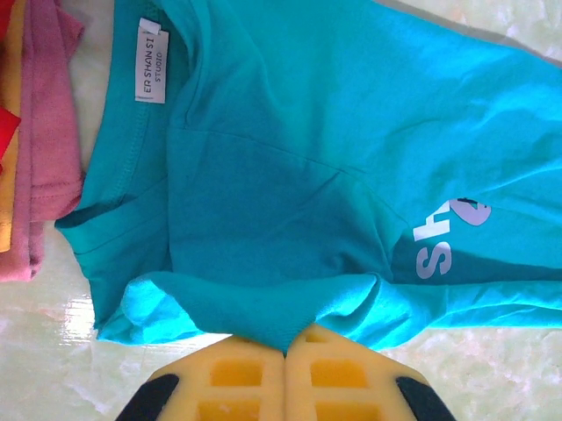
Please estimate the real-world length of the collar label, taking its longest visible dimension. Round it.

4 centimeters

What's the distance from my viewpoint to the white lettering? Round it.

27 centimeters

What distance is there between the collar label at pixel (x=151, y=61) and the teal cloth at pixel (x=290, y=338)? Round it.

17 centimeters

